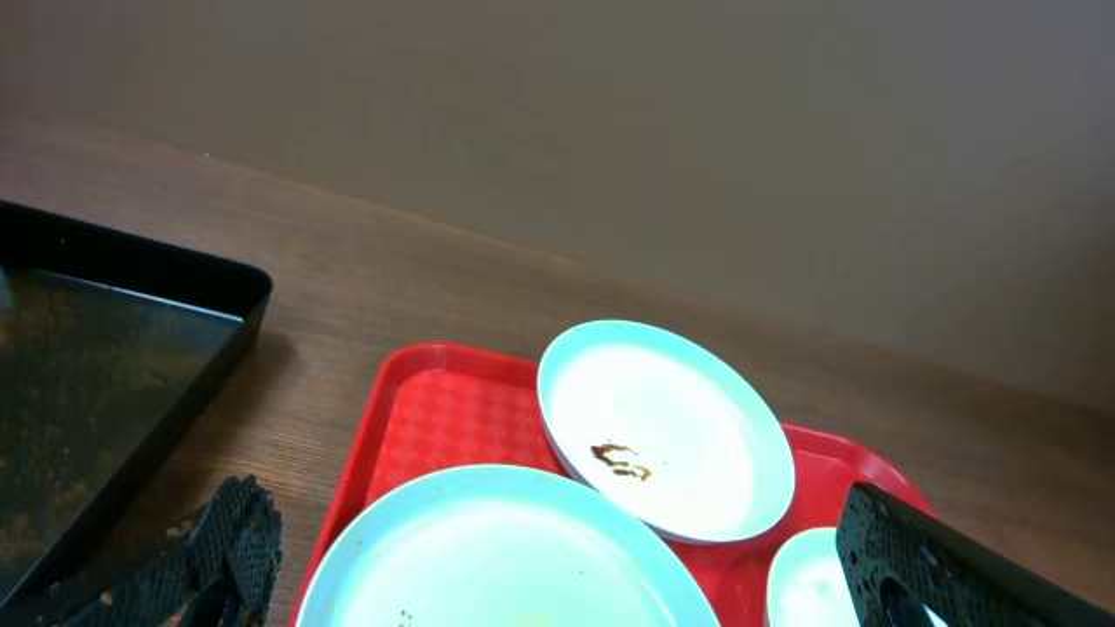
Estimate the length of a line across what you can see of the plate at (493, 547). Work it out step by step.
Actual size ≈ 16.3 cm
Edges: (333, 546), (666, 546)
Apparent size = 666 - 333 = 333 px
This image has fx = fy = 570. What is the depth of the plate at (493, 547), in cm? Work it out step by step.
Depth = focal length * actual size / apparent size = 570 * 16.3 / 333 = 27.9 cm
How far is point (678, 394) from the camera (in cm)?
43.9
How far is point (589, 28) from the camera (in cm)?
52.6
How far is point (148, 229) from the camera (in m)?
0.429
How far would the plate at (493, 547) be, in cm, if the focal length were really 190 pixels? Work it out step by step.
Depth = focal length * actual size / apparent size = 190 * 16.3 / 333 = 9.3 cm
